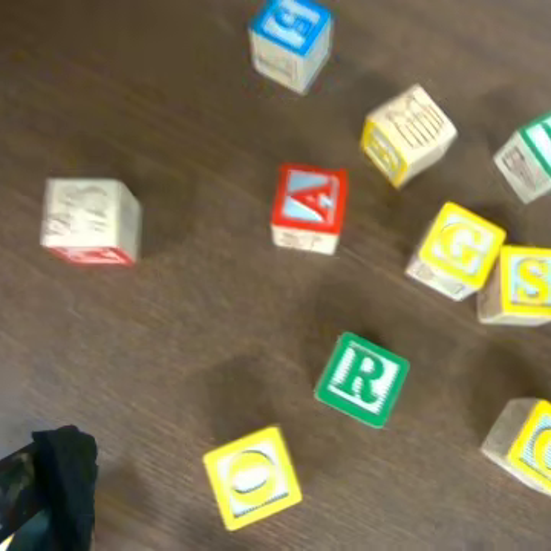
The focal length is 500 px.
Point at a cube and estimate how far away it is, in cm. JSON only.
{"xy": [409, 130], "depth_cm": 23.1}
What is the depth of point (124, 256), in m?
0.22
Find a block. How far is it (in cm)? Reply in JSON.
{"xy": [250, 466], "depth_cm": 19.2}
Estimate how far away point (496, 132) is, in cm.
27.0
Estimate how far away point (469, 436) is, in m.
0.23
